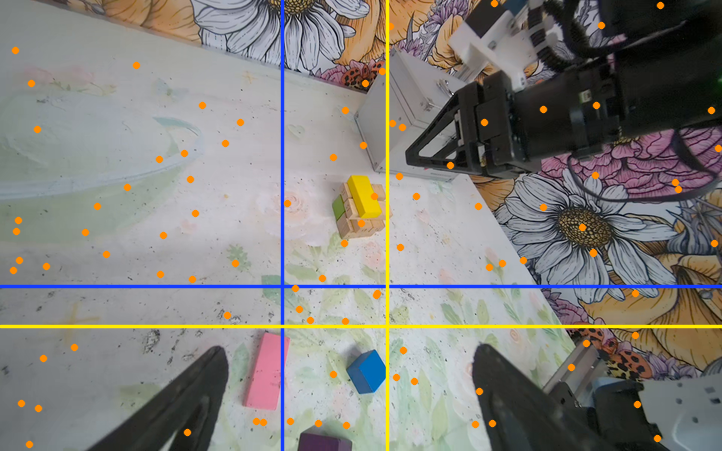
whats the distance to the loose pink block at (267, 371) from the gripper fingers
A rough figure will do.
8 inches

